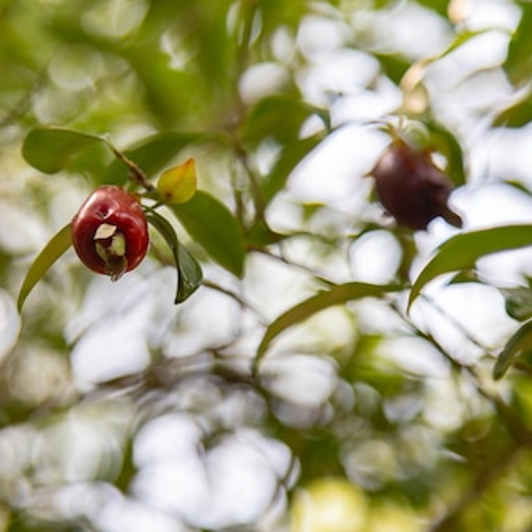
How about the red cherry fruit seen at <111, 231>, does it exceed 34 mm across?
No.
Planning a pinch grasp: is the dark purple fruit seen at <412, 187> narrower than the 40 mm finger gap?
Yes.
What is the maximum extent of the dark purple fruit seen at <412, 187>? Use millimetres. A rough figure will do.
25 mm.
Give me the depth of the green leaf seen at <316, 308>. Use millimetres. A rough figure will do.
370 mm.
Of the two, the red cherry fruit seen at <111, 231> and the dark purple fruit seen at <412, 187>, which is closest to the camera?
The red cherry fruit.
